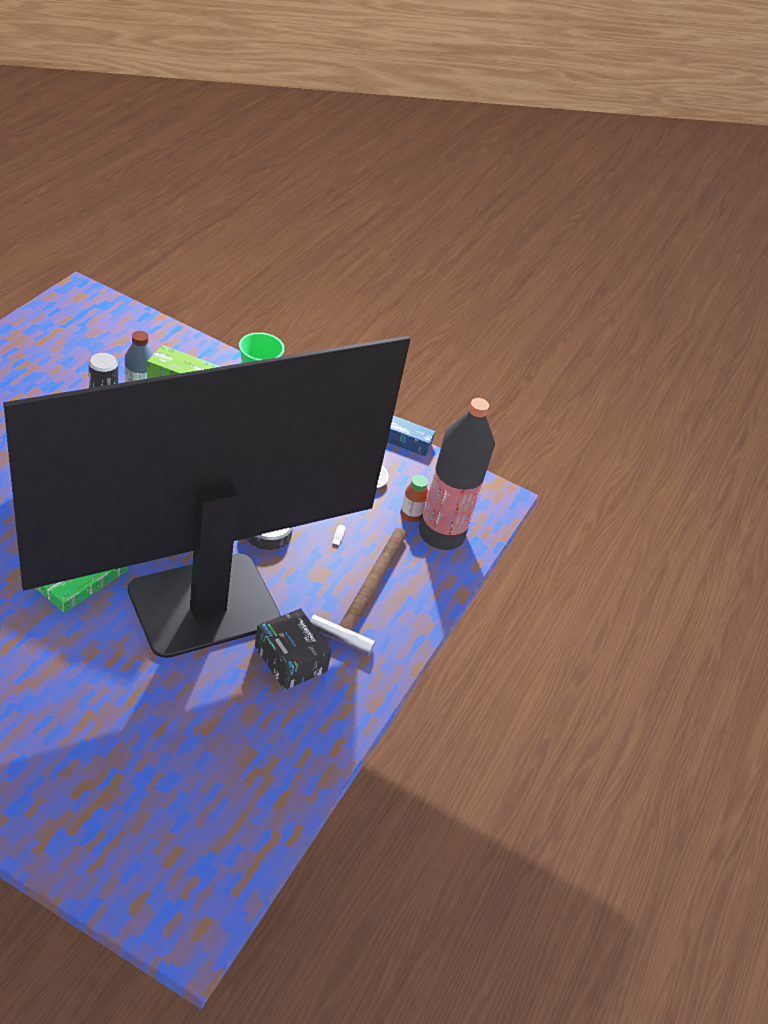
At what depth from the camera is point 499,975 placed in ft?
7.128

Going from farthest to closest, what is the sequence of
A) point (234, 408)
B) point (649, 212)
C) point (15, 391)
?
1. point (649, 212)
2. point (15, 391)
3. point (234, 408)

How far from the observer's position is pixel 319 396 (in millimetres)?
1590

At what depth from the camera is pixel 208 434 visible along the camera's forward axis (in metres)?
1.544

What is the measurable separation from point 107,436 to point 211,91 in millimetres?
3568

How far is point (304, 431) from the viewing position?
1628 mm

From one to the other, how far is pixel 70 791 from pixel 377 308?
2.440 m

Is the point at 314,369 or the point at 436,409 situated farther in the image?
the point at 436,409

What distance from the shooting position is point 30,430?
1397 millimetres

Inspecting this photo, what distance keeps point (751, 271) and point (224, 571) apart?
3.237 metres

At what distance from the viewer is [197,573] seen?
1.712 meters

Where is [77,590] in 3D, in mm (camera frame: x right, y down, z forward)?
(-493, 126, 1770)

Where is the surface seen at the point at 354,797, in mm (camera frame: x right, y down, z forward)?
(-64, 622, 2395)

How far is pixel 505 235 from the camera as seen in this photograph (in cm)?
417.6

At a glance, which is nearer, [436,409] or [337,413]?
[337,413]

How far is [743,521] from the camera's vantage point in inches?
127.91

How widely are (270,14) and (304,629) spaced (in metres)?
3.563
